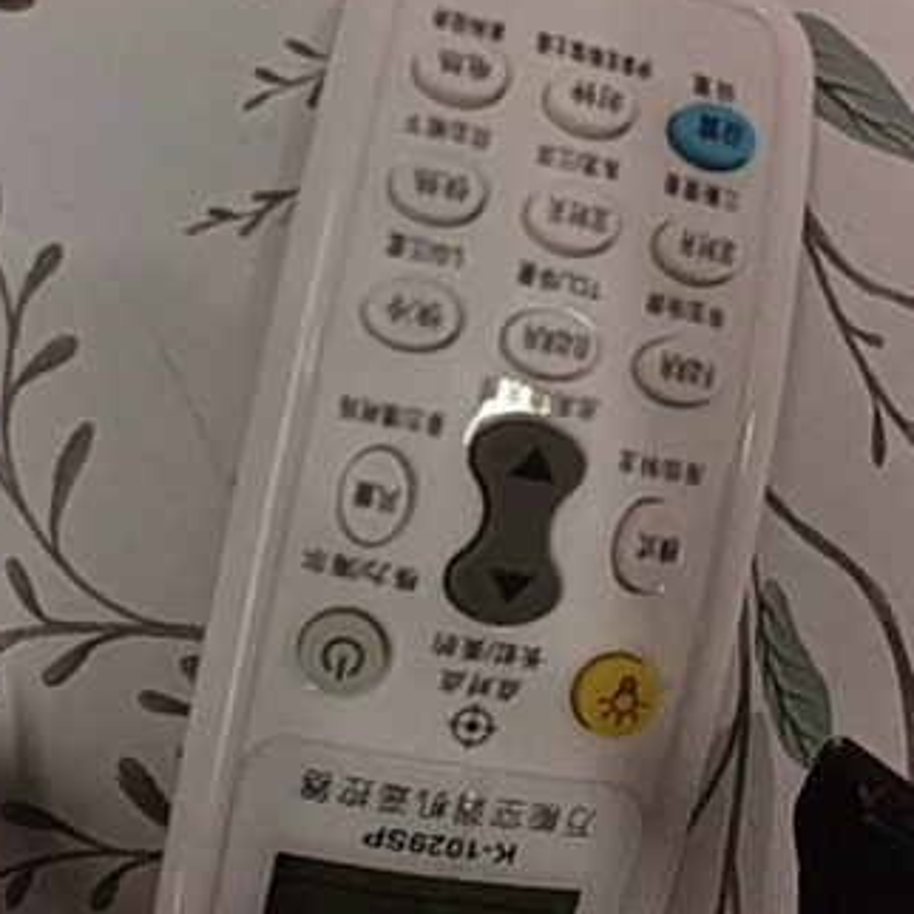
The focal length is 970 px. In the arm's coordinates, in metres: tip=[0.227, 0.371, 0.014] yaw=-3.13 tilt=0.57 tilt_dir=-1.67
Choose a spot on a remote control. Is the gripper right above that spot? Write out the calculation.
Remote control: at (466, 668)
Where the gripper would land: (386, 815)
Error right in the picture ≈ 0.006 m
Error up in the picture ≈ 0.020 m
Picture right, in the arm's axes = (cos(yaw), sin(yaw)) = (cos(-3.13), sin(-3.13)) = (-1.000, -0.012)
Picture up, in the arm's axes = (-sin(yaw), cos(yaw)) = (0.012, -1.000)
Move = error right × picture right + error up × picture up = 0.006 × (-1.000, -0.012) + 0.020 × (0.012, -1.000) = (-0.006, -0.020) m
Goal = tip + move = (0.227, 0.371) + (-0.006, -0.020) = (0.221, 0.351) m
Distance to move = √((-0.006)² + (-0.020)²) = 0.021 m
Lined up (within 0.02 m)? 0.021 ≥ 0.02, so no
